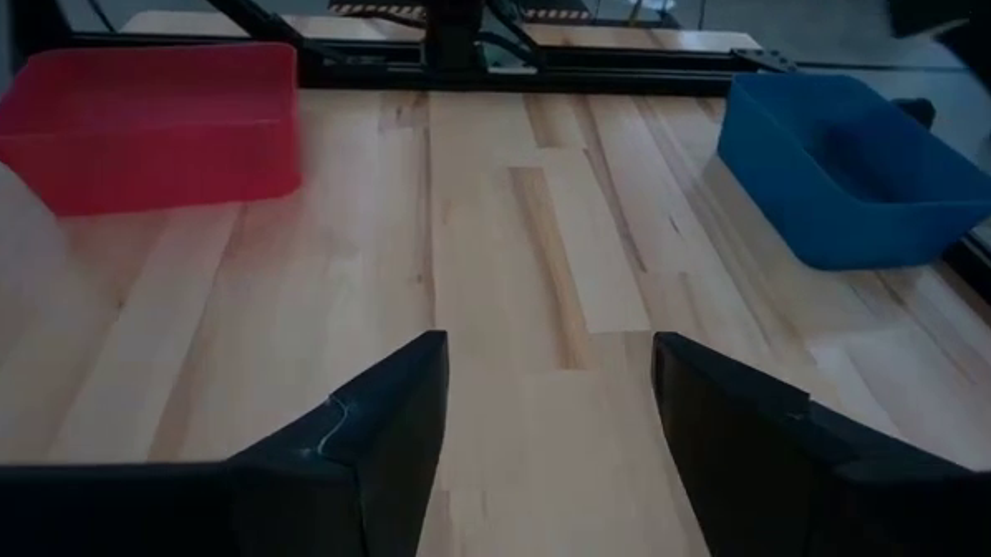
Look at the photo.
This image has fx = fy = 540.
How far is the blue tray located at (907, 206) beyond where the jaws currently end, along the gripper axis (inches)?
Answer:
Roughly 9.2in.
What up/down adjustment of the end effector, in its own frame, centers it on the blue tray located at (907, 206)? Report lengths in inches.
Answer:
Down 1.2in.
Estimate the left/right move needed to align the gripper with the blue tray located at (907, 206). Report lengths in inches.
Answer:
Right 9.8in.
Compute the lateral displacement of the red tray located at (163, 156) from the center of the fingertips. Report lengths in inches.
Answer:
Left 9.0in.
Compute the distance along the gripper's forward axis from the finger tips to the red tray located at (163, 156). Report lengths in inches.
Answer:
Roughly 10.0in.
